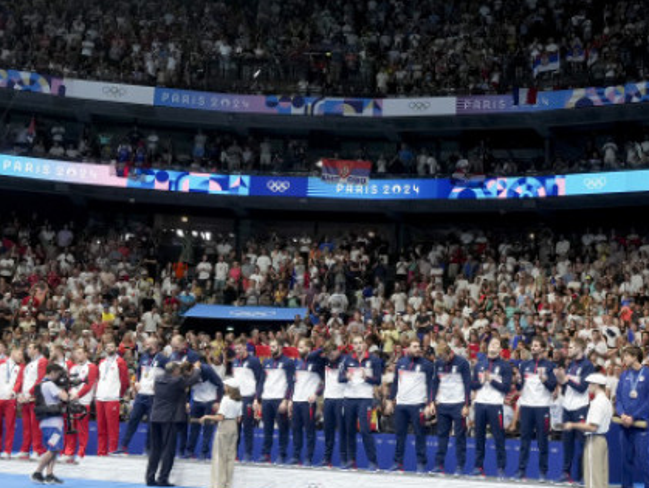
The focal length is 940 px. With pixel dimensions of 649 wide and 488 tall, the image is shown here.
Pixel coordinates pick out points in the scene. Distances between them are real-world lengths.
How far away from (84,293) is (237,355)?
45.7 feet

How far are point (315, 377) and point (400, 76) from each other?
20.7 meters

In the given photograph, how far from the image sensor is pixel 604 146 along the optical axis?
31860mm

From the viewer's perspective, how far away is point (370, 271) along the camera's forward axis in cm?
3165

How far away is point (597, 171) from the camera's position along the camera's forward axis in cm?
2964

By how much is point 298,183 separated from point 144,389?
1761 cm

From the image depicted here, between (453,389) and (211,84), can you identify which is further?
(211,84)

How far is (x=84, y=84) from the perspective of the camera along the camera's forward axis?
34.5 metres

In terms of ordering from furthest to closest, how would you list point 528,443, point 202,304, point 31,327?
point 202,304 → point 31,327 → point 528,443

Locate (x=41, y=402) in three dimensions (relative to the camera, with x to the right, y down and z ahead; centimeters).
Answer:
(-416, 238, 1492)

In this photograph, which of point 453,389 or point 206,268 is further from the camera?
point 206,268

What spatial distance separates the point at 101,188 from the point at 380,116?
10323mm

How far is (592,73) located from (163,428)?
863 inches

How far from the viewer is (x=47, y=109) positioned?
37.3 metres

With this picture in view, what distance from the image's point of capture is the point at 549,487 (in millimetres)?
12334

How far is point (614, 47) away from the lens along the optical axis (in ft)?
104

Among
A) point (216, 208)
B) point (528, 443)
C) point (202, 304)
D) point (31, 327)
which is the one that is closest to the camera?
point (528, 443)

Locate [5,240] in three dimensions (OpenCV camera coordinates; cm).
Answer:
(-1078, -7, 3473)

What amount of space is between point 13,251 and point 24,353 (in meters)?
17.8

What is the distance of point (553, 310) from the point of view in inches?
917

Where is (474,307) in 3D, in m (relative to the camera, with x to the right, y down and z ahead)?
(4.11, 1.73, 25.37)

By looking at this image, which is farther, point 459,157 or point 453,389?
point 459,157

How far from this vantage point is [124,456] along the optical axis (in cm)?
1683
